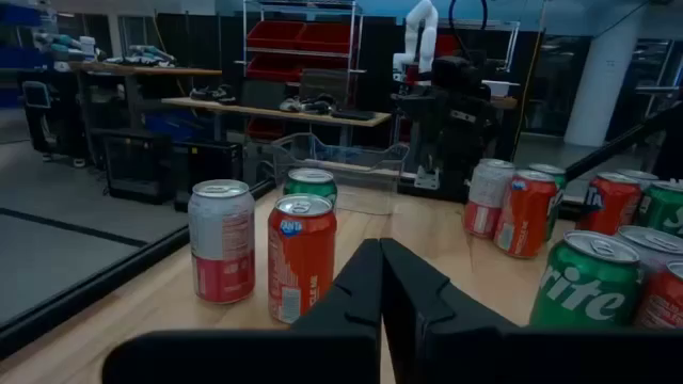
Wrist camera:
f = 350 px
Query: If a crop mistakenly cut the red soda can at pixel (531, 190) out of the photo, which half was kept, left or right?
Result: Left
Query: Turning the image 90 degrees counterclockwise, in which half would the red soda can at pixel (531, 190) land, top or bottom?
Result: Top
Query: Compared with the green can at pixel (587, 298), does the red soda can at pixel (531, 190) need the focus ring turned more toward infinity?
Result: Yes
